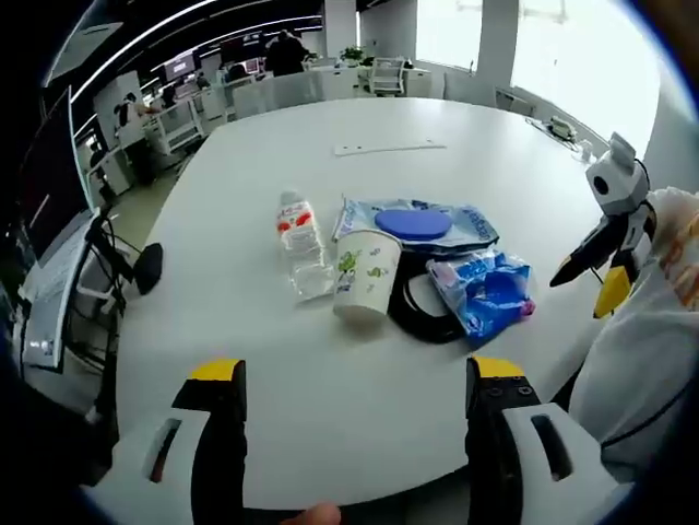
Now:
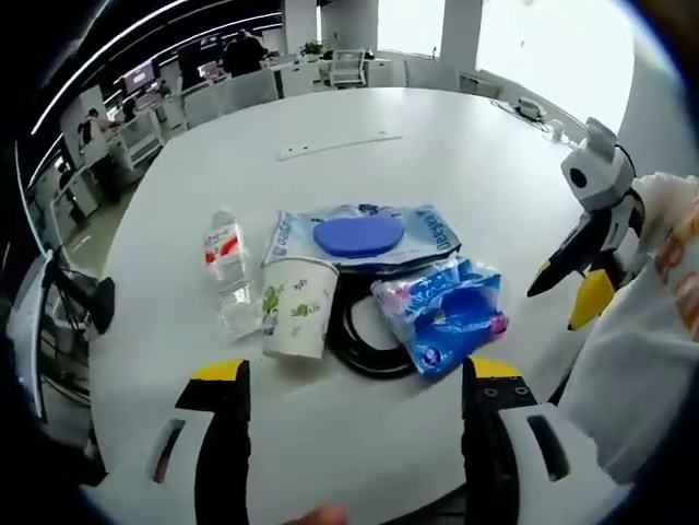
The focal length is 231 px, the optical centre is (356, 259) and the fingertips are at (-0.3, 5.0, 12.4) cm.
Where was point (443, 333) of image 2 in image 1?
[484, 307]
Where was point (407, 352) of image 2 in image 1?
[457, 317]
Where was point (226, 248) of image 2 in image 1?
[301, 220]
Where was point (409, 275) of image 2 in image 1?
[455, 259]
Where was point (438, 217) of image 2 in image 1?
[480, 214]
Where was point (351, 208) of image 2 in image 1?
[405, 202]
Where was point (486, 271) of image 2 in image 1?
[517, 263]
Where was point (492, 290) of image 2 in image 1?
[521, 278]
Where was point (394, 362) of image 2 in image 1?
[442, 329]
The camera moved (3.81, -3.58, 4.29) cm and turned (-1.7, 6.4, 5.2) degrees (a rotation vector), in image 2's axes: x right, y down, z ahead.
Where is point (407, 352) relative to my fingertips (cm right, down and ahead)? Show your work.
Match in image 1: (457, 317)
Lens distortion: small
With the camera's turn undone = (457, 317) rotated by (1.7, -6.4, -5.2) degrees = (431, 300)
Disparity in y = 300 − 352 = -52 px
Pixels from centre = 300 − 259 = 41 px
Depth = (focal length × move down − pixels from centre × move ahead) / disparity = (231 × (-3.58) − 41 × 4.29) / (-52) = (-826.98 − 175.89) / (-52) = -1002.87 / (-52) = 19.3 cm
Right of the camera ≈ 4.6 cm
Down from the camera ≈ 8.3 cm
From the fingertips = (right, down, depth) − fingertips = (4.6, 8.3, 19.3) − (-0.3, 5.0, 12.4) = (4.9, 3.3, 6.9) cm
Would closing now pinch that exact spot? no
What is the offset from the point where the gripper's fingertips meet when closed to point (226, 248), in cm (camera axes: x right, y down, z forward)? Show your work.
Match in image 1: (301, 220)
Lens distortion: too large to triangulate
Depth ≈ 21.5 cm
Right of the camera ≈ -13.6 cm
Down from the camera ≈ -1.2 cm
From the fingertips = (right, down, depth) − fingertips = (-13.6, -1.2, 21.5) − (-0.3, 5.0, 12.4) = (-13.3, -6.2, 9.1) cm
Would closing now pinch that exact spot? no
